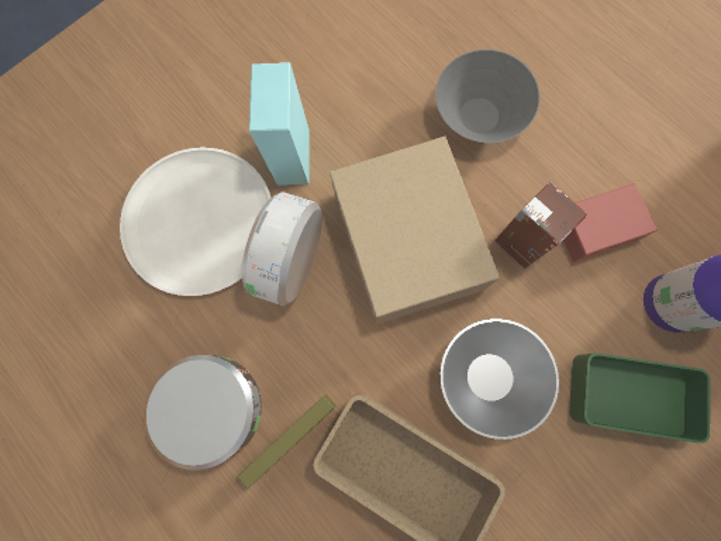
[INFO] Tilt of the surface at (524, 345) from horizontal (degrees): 52°
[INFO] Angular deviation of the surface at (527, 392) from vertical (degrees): 42°
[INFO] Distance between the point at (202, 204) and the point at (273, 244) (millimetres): 132 millimeters
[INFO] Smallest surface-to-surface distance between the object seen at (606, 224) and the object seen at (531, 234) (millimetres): 13 millimeters
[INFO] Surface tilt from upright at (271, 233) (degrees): 89°
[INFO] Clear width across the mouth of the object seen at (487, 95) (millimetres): 86 millimeters
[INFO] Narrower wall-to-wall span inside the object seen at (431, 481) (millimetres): 58 millimeters
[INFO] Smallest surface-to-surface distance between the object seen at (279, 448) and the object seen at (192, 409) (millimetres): 13 millimeters
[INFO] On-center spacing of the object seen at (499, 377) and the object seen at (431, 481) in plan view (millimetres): 100 millimeters
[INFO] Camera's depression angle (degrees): 78°
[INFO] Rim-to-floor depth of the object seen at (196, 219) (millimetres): 8 millimeters
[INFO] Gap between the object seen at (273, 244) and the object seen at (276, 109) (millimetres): 27 millimeters
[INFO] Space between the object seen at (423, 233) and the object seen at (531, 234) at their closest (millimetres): 23 millimeters
